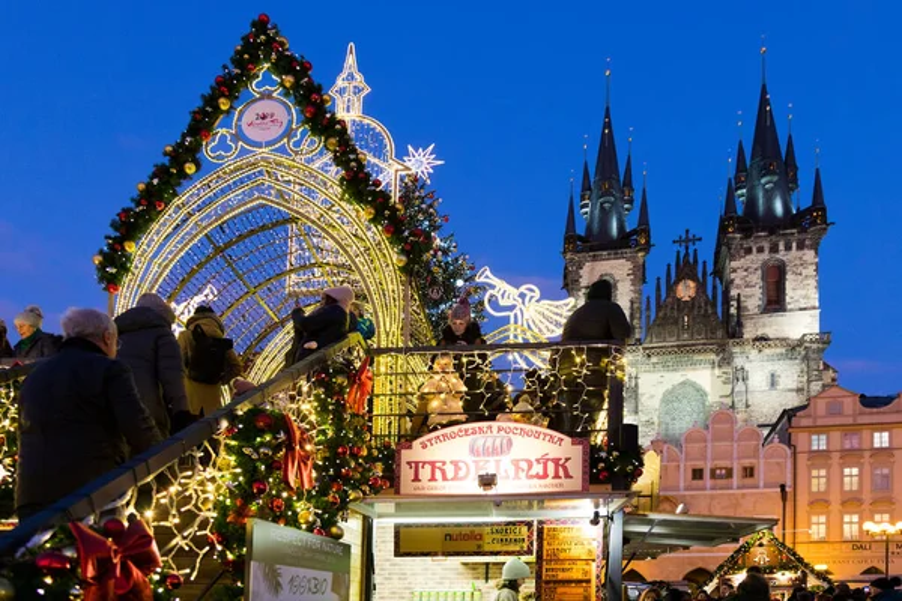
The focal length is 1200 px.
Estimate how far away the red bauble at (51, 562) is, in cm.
424.6
